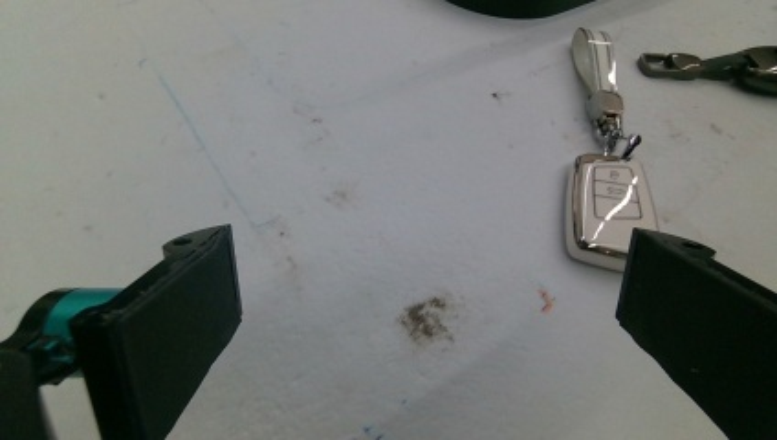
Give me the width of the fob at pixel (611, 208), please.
roughly 4.2 cm
